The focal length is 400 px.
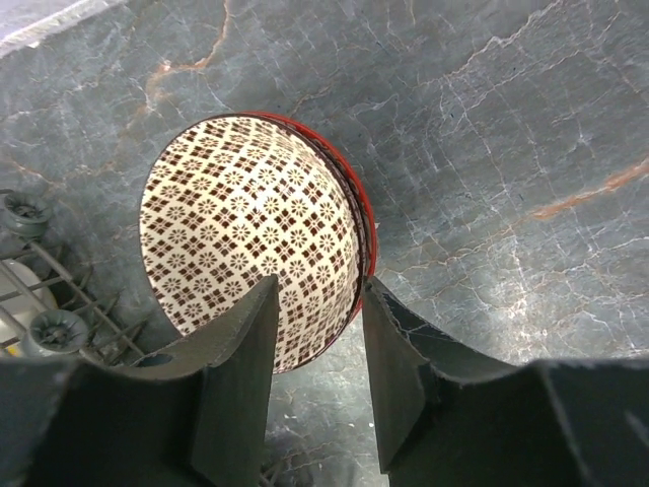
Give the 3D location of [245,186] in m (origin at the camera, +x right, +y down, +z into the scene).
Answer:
(-0.042, -0.031, 0.211)

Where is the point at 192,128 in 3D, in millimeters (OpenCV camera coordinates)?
(-56, -50, 168)

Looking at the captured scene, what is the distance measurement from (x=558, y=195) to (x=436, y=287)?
3.03 inches

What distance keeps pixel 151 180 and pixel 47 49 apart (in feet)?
0.563

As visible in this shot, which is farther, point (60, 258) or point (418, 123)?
point (60, 258)

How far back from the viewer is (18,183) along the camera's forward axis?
0.305 metres

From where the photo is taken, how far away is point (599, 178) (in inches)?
7.31

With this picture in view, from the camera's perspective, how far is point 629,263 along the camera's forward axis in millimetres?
190

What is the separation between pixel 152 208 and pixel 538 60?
0.195 meters

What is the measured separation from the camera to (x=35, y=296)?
0.249m

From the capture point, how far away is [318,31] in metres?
0.209

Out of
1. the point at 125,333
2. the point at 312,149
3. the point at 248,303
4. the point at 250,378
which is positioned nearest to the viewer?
the point at 250,378

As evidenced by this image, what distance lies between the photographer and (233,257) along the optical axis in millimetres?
217

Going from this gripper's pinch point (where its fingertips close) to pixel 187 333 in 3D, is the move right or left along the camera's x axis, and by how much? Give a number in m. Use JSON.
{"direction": "left", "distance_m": 0.067}

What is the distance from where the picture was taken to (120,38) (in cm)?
24.8

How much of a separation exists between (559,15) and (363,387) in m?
0.223

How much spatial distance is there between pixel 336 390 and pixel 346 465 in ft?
0.192

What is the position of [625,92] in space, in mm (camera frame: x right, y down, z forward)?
(134, -68, 175)

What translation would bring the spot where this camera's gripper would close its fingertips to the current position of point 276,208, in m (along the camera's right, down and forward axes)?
(-0.024, -0.036, 0.066)

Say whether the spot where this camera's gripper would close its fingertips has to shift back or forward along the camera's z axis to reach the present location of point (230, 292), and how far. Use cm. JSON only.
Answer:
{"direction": "forward", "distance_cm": 6.5}

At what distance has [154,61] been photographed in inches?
9.60

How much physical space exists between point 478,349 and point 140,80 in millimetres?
263

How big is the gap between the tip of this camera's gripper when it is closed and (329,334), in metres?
0.030

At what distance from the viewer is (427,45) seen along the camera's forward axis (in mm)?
195

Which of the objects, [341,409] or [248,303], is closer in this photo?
[248,303]

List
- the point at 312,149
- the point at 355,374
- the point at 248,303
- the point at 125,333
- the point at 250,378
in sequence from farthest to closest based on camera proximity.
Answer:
the point at 125,333 > the point at 355,374 > the point at 312,149 > the point at 248,303 > the point at 250,378

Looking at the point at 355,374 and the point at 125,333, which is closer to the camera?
the point at 355,374
